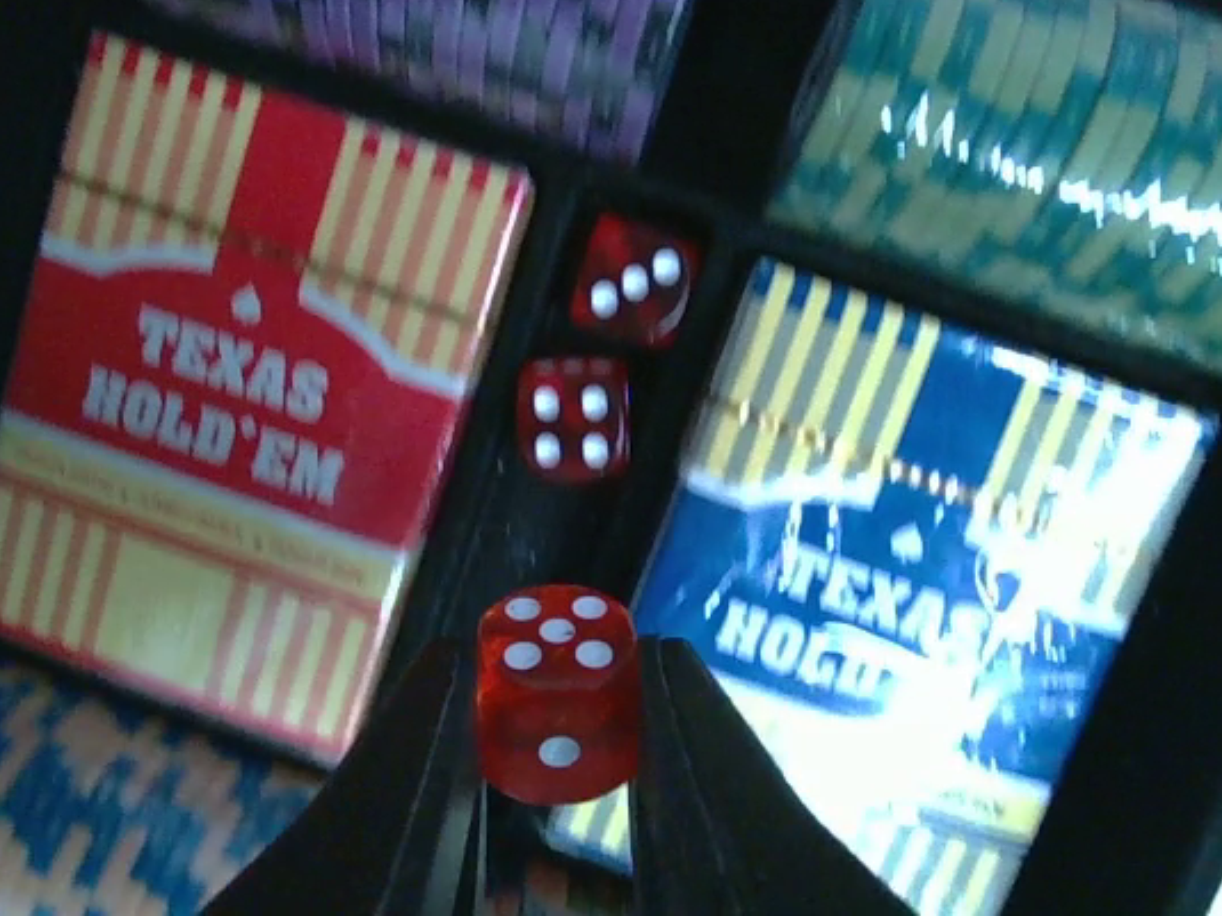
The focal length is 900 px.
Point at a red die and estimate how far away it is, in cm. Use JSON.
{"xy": [556, 643], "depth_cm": 9.4}
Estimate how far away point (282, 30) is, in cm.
11.4
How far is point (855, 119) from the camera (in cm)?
10.0
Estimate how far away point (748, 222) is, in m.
0.12
